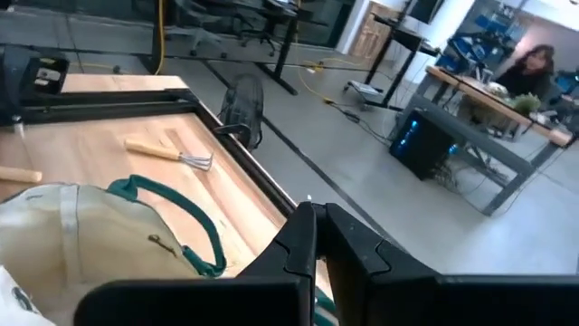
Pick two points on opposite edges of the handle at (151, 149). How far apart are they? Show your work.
True span ≈ 9.6 cm
Endpoints: (124, 143), (179, 155)
Span in the image = √((179 - 124)² + (155 - 143)²) = 56 px
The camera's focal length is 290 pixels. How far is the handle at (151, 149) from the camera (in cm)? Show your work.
Distance from the camera = focal length · true span / span in the image = 290 · 9.6 / 56 = 49.7 cm
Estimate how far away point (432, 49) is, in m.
3.19
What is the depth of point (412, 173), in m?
2.74
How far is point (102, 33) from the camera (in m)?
2.79
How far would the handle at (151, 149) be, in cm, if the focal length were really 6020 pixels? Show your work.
Distance from the camera = focal length · true span / span in the image = 6020 · 9.6 / 56 = 1032.0 cm
